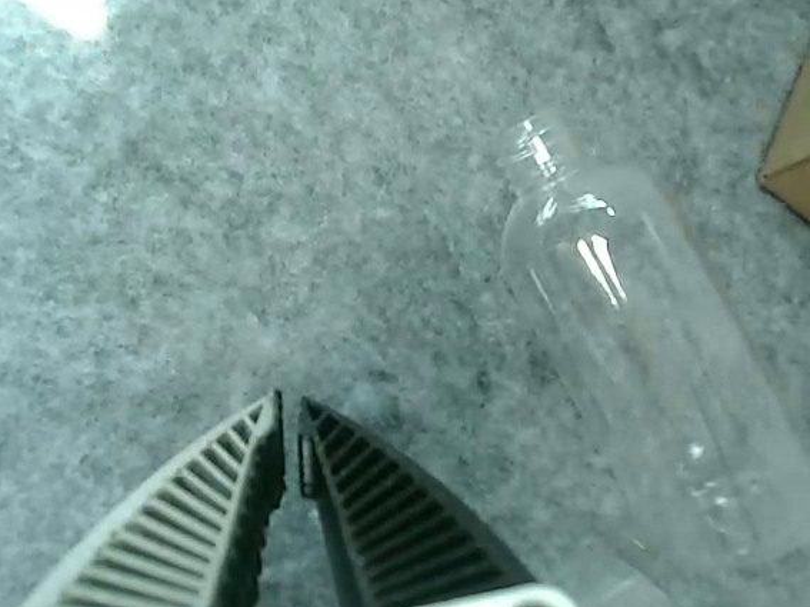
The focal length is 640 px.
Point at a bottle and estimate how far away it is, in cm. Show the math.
Pixel: (682, 410)
Endpoints: (517, 128), (756, 559)
Size in pixels = √((756 - 517)² + (559 - 128)²) = 493 px
Real size ≈ 12.4 cm
Distance from the camera = focal length · real size / size in pixels = 640 · 12.4 / 493 = 16.1 cm
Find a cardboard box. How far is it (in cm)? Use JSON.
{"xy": [786, 172], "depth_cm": 17.4}
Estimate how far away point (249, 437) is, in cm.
11.8
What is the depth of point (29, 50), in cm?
14.1
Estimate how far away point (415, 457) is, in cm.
14.7
